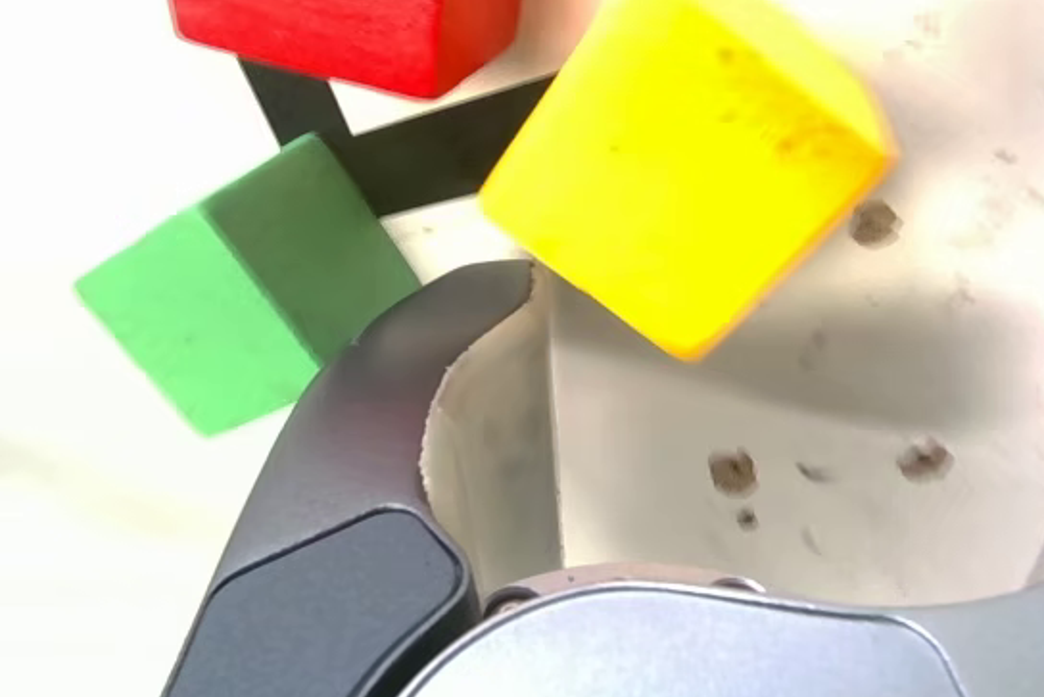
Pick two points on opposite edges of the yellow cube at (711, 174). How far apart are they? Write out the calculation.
Actual span ≈ 3.9 cm
Opposite edges: (568, 63), (807, 250)
Span in the image = √((807 - 568)² + (250 - 63)²) = 303 px
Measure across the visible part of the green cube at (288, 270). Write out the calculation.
Actual span ≈ 5.4 cm
Opposite edges: (143, 369), (370, 216)
Span in the image = √((370 - 143)² + (369 - 216)²) = 274 px
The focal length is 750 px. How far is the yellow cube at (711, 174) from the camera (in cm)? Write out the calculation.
Depth = focal length · actual span / span in the image = 750 · 3.9 / 303 = 9.7 cm
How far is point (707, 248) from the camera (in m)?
0.10
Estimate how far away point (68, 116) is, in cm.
16.9
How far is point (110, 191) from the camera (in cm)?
17.7
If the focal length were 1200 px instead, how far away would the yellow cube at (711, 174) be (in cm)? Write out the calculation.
Depth = focal length · actual span / span in the image = 1200 · 3.9 / 303 = 15.4 cm
